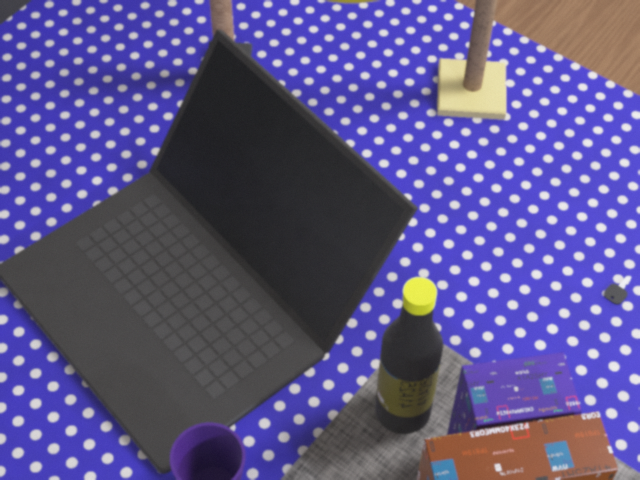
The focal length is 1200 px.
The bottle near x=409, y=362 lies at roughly 114 cm from the camera.
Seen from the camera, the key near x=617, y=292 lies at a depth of 136 cm.
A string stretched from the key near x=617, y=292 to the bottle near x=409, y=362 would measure 34 cm.
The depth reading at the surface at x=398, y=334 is 113 cm.
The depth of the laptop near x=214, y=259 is 136 cm.
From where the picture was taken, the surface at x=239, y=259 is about 136 cm away.
